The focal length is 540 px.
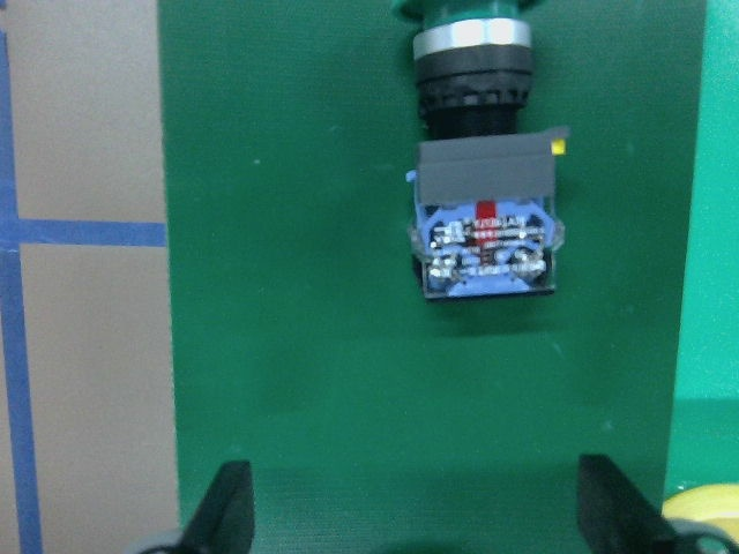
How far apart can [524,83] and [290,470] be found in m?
0.13

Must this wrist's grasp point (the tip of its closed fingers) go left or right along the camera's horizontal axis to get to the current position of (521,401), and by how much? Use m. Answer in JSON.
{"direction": "right", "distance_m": 0.033}

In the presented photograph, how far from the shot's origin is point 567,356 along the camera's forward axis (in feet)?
0.52

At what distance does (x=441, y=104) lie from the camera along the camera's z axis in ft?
0.43

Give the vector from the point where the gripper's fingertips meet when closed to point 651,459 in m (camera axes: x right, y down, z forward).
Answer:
(0.073, -0.003, 0.001)

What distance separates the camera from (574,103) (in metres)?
0.15

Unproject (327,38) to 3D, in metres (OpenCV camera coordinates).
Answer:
(-0.012, -0.065, 0.146)

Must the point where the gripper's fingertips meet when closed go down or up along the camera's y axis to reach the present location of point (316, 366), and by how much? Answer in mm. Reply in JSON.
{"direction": "up", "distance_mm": 31}

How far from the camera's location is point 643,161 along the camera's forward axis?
15.0cm

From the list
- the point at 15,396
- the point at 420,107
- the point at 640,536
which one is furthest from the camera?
the point at 15,396

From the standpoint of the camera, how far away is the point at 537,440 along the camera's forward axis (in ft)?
0.53

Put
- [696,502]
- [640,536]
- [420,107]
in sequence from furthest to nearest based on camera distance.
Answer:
[696,502]
[420,107]
[640,536]

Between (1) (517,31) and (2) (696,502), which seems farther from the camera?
(2) (696,502)

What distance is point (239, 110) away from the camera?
0.483 ft

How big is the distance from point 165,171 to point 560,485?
14.8 cm

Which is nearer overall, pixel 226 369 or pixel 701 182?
pixel 226 369

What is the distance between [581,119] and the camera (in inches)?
5.85

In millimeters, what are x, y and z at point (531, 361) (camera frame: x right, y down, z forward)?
(47, 25, 158)

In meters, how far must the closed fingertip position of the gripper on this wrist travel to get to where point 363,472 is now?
0.01

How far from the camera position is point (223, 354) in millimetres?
156

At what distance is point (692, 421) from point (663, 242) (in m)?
0.12

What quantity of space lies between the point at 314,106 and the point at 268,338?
67 mm

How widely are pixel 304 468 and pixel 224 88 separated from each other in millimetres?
112

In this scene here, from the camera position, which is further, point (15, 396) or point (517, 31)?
point (15, 396)

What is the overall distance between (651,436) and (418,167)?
0.356 ft

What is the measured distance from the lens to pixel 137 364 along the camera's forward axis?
0.751ft

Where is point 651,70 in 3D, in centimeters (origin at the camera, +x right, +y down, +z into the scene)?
(7.7, -5.6, 14.7)
